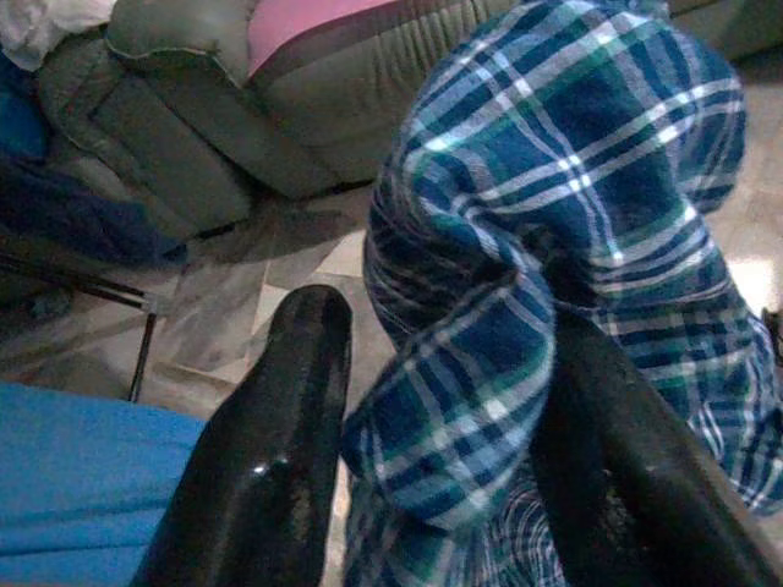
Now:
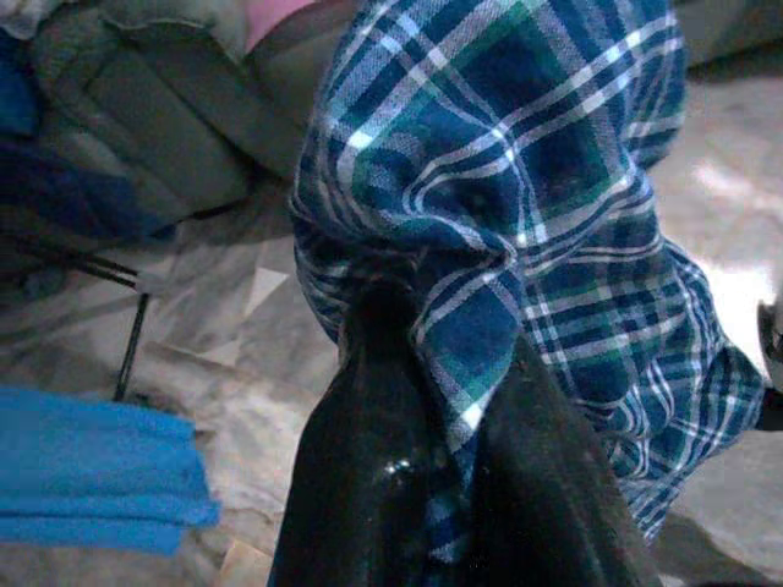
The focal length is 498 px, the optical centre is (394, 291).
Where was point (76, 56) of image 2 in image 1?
[82, 86]
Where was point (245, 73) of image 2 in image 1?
[247, 96]
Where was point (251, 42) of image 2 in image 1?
[254, 65]
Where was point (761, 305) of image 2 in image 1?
[765, 313]
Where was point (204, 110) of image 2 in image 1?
[208, 133]
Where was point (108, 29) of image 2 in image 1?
[113, 59]
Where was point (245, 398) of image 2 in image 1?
hidden
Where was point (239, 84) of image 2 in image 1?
[241, 107]
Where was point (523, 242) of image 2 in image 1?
moved
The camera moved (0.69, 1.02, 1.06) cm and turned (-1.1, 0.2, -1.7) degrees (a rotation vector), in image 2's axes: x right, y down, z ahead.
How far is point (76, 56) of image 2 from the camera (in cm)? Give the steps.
Same point in image 1: (82, 86)
Lens distortion: small
With the camera's turn undone = (82, 86) rotated by (1.1, -0.2, 1.7) degrees = (83, 65)
Disparity in y = 65 − 56 = 9 px, too small to triangulate
Depth ≈ 86.5 cm
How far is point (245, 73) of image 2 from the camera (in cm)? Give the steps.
Same point in image 1: (247, 96)
Lens distortion: small
With the camera's turn undone = (247, 96) rotated by (1.1, -0.2, 1.7) degrees = (250, 80)
Disparity in y = 80 − 73 = 7 px, too small to triangulate
Depth ≈ 88.5 cm
